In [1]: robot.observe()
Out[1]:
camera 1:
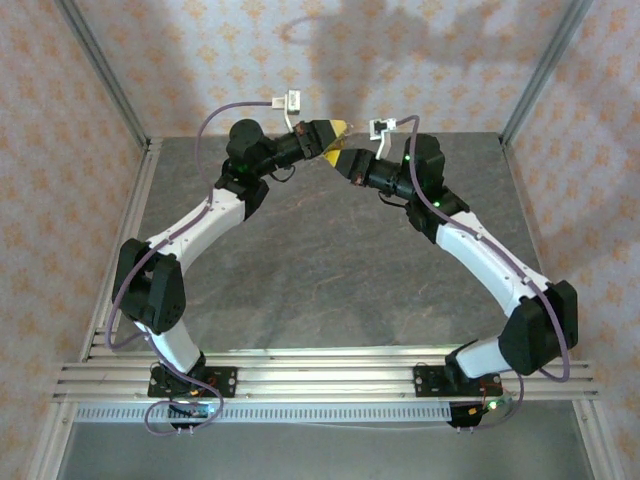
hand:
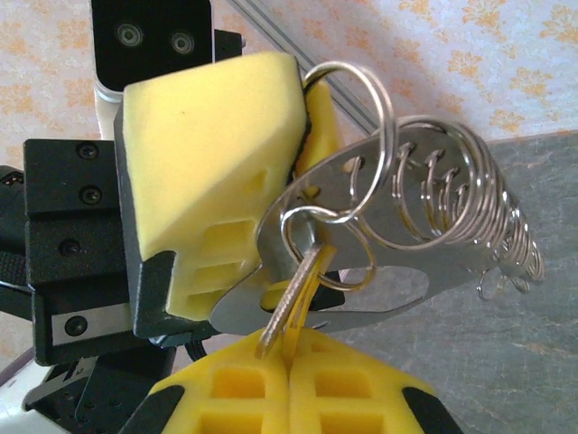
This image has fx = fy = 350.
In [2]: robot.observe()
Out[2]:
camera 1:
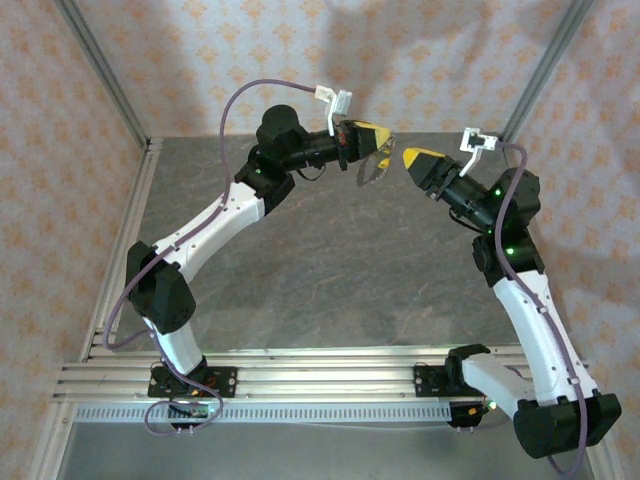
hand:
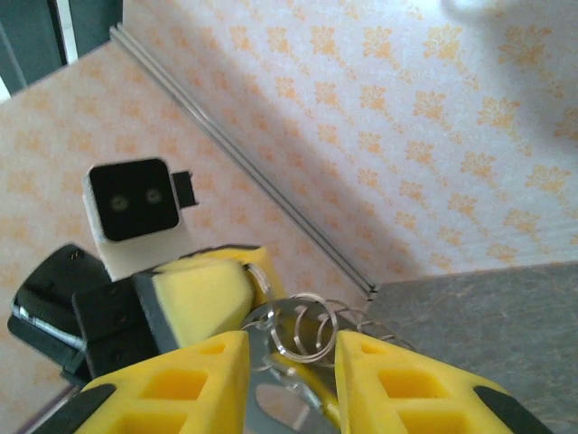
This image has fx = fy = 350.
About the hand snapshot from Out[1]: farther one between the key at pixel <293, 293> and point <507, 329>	point <507, 329>
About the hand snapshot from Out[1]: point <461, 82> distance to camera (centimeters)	56
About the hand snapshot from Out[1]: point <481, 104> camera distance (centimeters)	57
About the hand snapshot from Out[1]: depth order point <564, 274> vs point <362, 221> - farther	point <564, 274>
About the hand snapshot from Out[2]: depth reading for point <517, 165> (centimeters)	52
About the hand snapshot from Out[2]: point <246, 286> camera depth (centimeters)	12
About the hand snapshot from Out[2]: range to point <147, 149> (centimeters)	84
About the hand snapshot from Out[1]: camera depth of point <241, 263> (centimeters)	8
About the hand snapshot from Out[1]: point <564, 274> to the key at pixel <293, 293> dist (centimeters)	45
